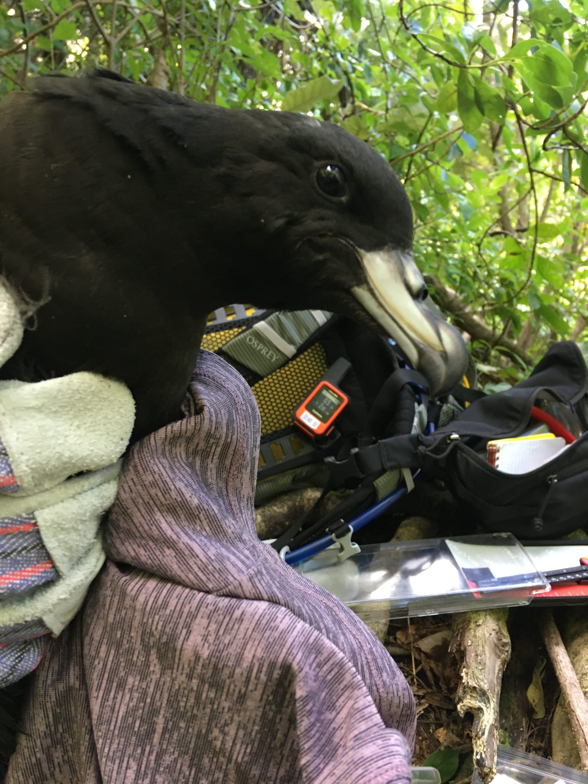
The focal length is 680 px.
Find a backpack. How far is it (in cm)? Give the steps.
Location: (357, 426)
Opposite edges: (287, 313), (365, 522)
Apparent size = √((365 − 287)² + (522 − 313)²) = 223 px
Real size ≈ 27.9 cm
Distance = focal length × real size / apparent size = 680 × 27.9 / 223 = 85.1 cm
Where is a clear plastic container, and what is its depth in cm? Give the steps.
Location: (429, 576)
Opposite edges: (293, 567), (542, 574)
Apparent size = √((542 − 293)² + (574 − 567)²) = 249 px
Real size ≈ 27.3 cm
Distance = focal length × real size / apparent size = 680 × 27.3 / 249 = 74.6 cm
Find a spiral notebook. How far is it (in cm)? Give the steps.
Location: (524, 452)
Opposite edges: (488, 459), (565, 444)
Apparent size = √((565 − 488)² + (459 − 444)²) = 78 px
Real size ≈ 9.1 cm
Distance = focal length × real size / apparent size = 680 × 9.1 / 78 = 79.3 cm
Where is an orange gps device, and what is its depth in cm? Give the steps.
Location: (321, 409)
Opposite edges: (304, 431), (336, 387)
Apparent size = √((336 − 304)² + (431 − 387)²) = 54 px
Real size ≈ 6.7 cm
Distance = focal length × real size / apparent size = 680 × 6.7 / 54 = 84.4 cm
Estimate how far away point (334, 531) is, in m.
0.754
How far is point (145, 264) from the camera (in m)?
0.440
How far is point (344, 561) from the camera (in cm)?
78.9
